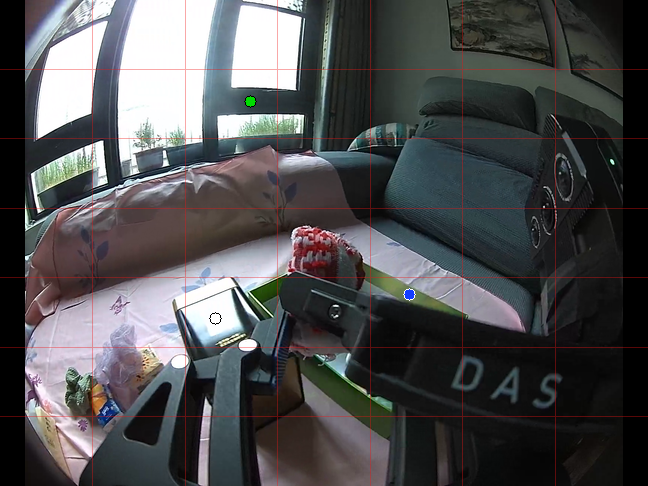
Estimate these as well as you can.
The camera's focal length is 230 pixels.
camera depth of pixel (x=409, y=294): 35.2 centimeters
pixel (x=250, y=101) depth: 106.8 centimeters
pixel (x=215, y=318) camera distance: 20.7 centimeters
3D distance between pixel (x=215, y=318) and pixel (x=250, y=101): 127.7 centimeters
